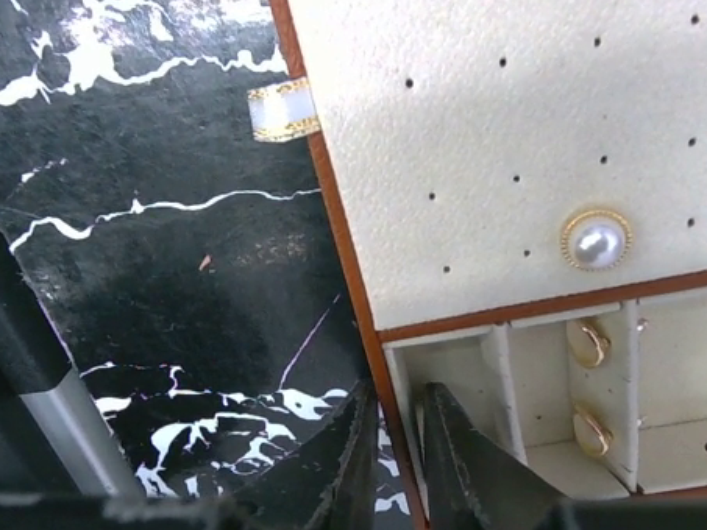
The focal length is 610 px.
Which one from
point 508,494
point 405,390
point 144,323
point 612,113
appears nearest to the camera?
point 508,494

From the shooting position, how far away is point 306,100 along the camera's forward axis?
0.320ft

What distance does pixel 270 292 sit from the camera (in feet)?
0.470

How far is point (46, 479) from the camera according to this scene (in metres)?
0.168

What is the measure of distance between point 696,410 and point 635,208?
0.073m

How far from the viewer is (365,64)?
0.095 m

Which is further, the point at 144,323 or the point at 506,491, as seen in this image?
the point at 144,323

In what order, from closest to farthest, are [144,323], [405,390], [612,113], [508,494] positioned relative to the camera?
[508,494]
[612,113]
[405,390]
[144,323]

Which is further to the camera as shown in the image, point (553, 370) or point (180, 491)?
point (180, 491)

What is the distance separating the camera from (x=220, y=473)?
0.171 metres

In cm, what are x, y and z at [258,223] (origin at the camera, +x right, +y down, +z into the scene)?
(-2.0, -0.9, 13.5)

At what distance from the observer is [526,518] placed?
0.219 feet

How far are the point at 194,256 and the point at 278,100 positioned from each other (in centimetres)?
5.4

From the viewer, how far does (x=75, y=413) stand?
163 millimetres

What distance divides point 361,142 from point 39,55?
0.067 metres

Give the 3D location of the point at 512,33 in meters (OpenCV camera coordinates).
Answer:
(0.024, -0.034, 0.092)

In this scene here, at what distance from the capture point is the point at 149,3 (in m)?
0.117

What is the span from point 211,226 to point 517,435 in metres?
0.080

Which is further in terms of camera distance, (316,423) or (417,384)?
(316,423)

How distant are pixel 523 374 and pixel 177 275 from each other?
8.4cm

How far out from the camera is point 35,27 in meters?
0.120

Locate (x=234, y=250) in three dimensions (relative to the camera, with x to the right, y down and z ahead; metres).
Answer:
(-0.026, -0.003, 0.139)

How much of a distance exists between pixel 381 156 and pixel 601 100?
3.6 cm
